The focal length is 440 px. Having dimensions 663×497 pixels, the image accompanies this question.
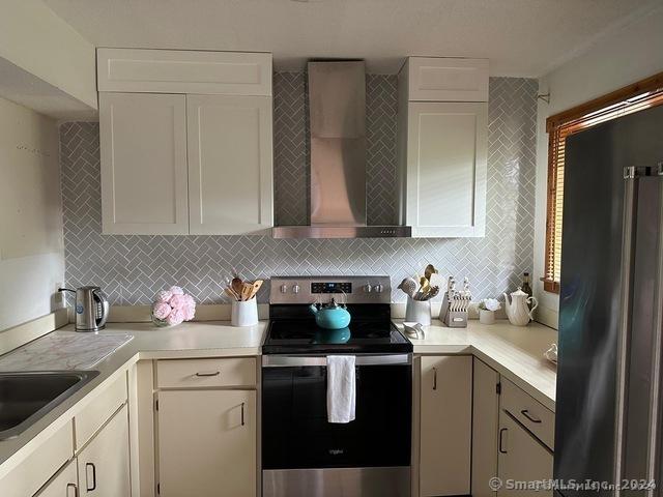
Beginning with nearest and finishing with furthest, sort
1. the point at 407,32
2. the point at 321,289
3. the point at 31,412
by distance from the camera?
the point at 31,412 → the point at 407,32 → the point at 321,289

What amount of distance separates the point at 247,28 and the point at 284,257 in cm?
123

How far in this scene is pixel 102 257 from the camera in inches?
99.6

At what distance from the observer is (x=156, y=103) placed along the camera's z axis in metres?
2.21

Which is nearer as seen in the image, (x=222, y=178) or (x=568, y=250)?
(x=568, y=250)

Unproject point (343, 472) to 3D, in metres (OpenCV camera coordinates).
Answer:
(0.06, 1.07, 2.08)

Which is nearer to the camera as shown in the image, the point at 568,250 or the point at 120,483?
the point at 568,250

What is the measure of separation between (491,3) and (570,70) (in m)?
0.86

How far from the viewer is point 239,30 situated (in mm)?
1998

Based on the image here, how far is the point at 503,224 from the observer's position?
8.84 ft

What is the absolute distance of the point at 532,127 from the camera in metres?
2.65

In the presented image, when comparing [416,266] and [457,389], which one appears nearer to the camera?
[457,389]

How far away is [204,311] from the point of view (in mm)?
2551

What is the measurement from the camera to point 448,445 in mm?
2135

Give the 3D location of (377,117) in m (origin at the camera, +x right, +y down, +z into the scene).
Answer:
(0.28, -0.78, 2.60)

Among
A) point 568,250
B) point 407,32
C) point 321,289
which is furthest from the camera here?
point 321,289

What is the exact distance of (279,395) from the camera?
2.04m

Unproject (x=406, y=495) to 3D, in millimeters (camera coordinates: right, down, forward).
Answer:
(369, 1214, 2139)

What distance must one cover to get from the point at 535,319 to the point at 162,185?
7.44 feet

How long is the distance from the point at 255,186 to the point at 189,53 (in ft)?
2.44

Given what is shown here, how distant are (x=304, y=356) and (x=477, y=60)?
1.77 meters

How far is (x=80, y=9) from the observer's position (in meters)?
1.79

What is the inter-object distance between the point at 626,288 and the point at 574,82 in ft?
5.95
